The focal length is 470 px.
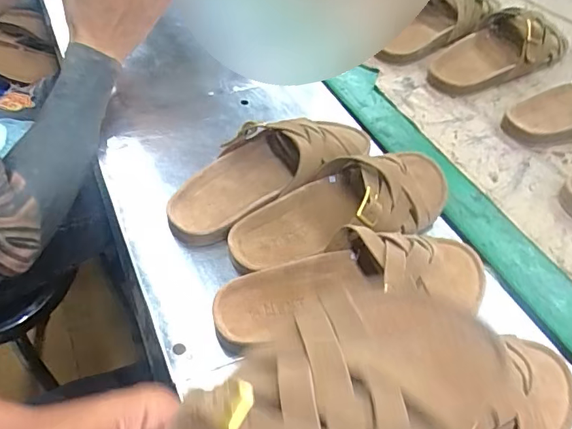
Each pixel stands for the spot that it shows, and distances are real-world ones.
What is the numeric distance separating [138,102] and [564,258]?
50.8 centimetres

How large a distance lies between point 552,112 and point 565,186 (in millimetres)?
138

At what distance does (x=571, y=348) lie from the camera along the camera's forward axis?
41.3 centimetres

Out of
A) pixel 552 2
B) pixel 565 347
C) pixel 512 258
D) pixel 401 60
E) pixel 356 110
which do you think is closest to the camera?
pixel 565 347

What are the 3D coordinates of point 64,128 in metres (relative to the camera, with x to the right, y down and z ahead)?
(-0.234, -0.091, 0.486)

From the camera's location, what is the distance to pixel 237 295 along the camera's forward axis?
390mm

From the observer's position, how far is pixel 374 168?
453 millimetres

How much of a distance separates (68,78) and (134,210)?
163mm

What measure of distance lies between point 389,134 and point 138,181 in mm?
300

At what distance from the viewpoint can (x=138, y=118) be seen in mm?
566

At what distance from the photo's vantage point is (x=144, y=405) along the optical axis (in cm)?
27.9

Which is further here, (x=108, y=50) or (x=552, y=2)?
(x=552, y=2)

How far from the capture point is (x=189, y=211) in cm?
46.1

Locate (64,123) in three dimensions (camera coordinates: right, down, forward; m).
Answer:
(-0.234, -0.096, 0.487)

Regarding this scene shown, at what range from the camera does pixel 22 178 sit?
0.432 m

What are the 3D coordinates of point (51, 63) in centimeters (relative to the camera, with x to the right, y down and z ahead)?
(-56.4, -36.1, 110.9)

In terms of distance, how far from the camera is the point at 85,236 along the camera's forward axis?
0.644 metres

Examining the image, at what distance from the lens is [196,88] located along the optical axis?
0.609 m

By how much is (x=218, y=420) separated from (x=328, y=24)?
885 mm

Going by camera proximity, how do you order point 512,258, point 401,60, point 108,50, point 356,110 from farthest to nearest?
point 401,60, point 356,110, point 108,50, point 512,258

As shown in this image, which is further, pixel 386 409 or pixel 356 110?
pixel 356 110

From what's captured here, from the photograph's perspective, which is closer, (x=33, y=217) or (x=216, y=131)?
(x=33, y=217)

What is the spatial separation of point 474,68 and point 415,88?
9.5 cm
